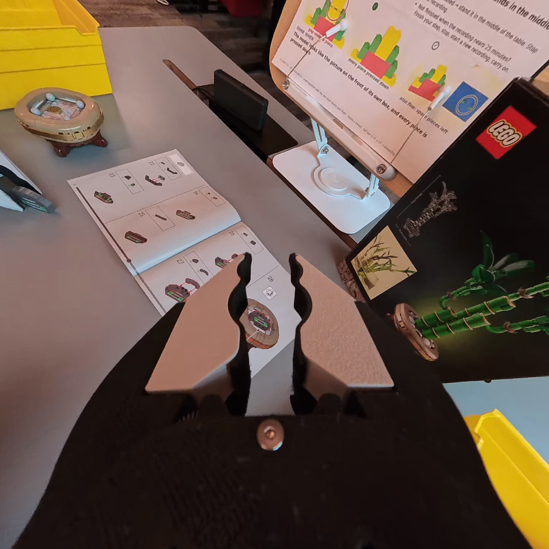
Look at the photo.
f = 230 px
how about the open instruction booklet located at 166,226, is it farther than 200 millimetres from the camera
yes
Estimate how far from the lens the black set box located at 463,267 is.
Depth: 209 millimetres.
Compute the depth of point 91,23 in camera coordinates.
Its depth is about 375 millimetres.
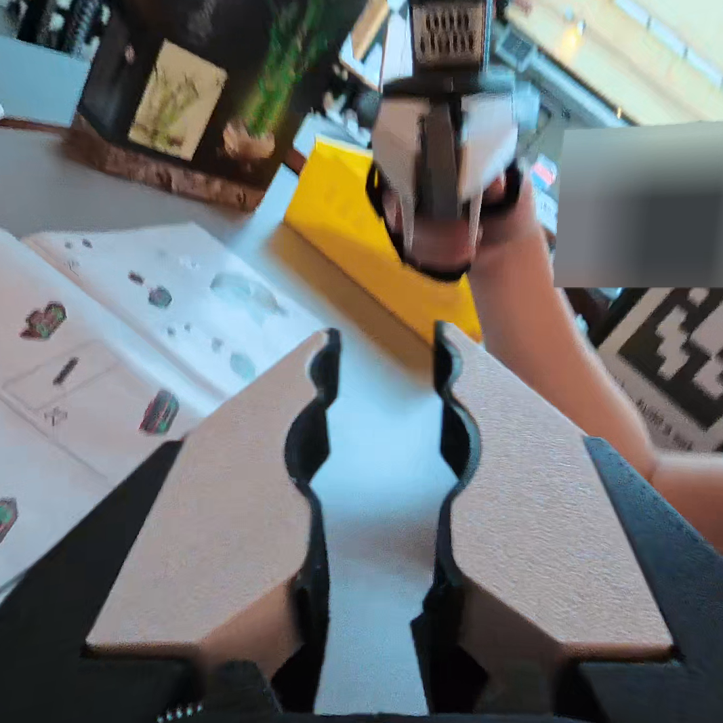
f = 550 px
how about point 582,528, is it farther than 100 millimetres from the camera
no
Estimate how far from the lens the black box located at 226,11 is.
Depth: 464 millimetres.
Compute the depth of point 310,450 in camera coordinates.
Its depth is about 102 millimetres.
